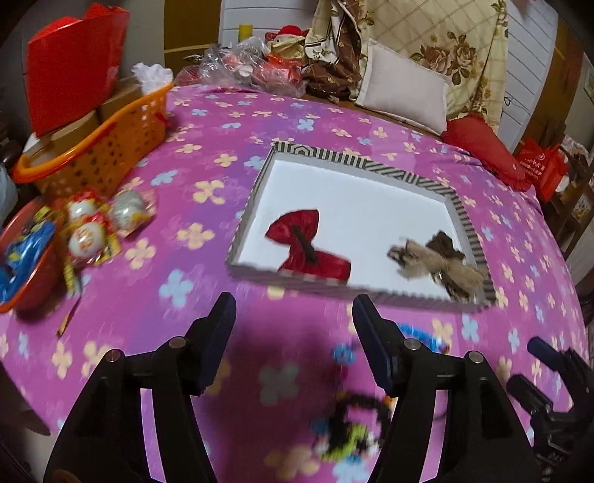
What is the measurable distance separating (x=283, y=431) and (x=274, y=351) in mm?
75

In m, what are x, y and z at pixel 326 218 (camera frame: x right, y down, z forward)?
(0.038, -0.029, 0.299)

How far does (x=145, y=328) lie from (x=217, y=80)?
0.74 meters

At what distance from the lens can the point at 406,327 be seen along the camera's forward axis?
0.21m

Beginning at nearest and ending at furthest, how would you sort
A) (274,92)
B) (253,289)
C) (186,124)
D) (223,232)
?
(253,289) → (223,232) → (186,124) → (274,92)

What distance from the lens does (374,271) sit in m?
0.26

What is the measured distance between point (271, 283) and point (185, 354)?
0.505 feet

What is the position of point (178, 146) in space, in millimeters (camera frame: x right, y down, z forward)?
(-223, -180, 374)

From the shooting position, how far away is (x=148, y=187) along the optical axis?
29.4 centimetres

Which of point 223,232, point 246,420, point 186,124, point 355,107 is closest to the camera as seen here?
point 246,420

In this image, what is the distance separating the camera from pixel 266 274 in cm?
20.8

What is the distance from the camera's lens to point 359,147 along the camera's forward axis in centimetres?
45.4

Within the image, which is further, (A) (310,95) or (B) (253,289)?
(A) (310,95)

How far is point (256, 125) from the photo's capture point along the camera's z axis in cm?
45.4

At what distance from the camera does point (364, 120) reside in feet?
1.86

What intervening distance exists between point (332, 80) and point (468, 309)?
814 millimetres

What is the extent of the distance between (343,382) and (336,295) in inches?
3.36

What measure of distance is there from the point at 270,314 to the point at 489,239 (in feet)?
1.41

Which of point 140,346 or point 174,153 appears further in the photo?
point 174,153

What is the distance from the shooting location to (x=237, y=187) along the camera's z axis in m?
0.31

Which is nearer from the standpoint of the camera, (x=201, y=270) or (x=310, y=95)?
(x=201, y=270)

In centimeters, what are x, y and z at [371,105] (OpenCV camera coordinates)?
(28.6, -51.8, 74.6)

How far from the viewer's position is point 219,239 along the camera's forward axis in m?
0.26
